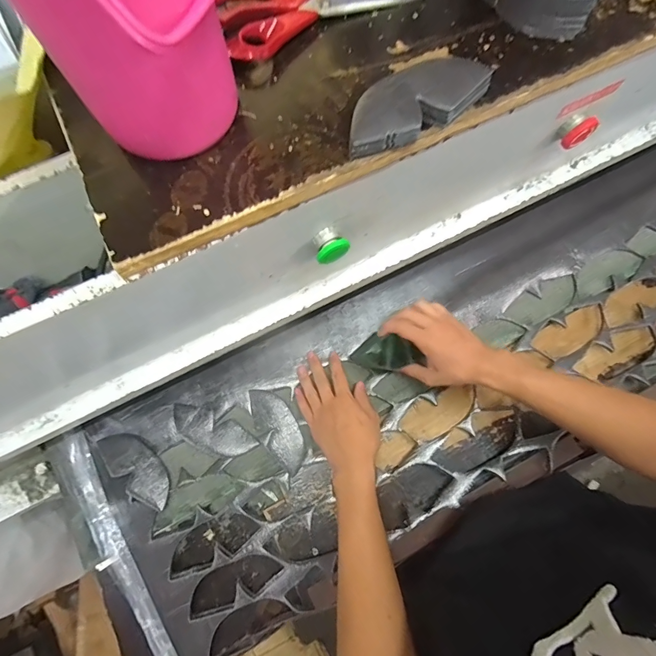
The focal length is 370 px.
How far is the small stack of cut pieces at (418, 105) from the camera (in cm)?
31.5
